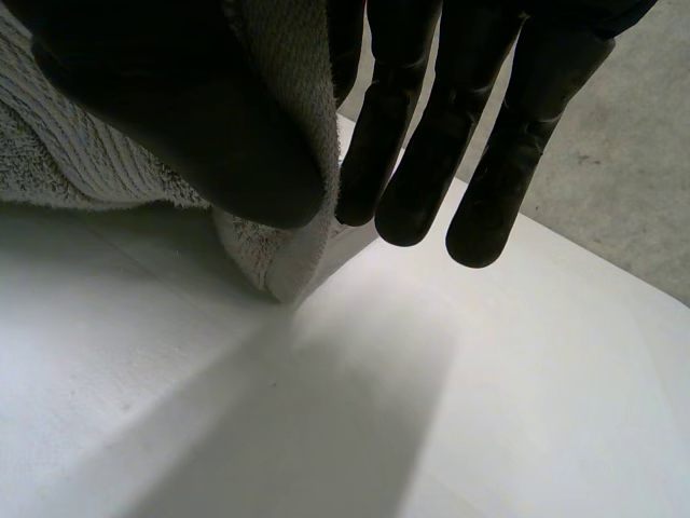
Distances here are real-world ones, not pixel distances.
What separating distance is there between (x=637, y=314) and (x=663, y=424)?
0.204 m

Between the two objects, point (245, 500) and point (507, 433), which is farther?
point (507, 433)

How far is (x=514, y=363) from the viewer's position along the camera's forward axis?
0.265m

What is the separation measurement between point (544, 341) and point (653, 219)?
40.2cm

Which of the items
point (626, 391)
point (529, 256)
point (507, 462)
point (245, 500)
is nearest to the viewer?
point (245, 500)

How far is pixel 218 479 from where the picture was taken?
14.3cm

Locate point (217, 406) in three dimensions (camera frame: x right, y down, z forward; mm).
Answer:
(-48, 58, 164)

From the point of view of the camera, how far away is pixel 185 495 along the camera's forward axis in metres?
0.136

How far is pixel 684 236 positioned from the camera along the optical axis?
56.5 cm

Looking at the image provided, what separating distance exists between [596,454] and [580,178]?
0.473 meters

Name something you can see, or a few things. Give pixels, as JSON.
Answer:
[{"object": "towel", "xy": [286, 87]}]

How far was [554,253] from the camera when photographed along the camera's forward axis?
521 millimetres

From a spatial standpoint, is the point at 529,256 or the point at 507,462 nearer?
the point at 507,462

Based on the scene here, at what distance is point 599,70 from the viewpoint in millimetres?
547

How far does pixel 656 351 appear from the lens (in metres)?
0.382

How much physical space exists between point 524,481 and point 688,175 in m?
0.546

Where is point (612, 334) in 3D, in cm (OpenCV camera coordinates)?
(24.0, 6.9, 37.2)

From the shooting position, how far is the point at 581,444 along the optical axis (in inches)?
8.95
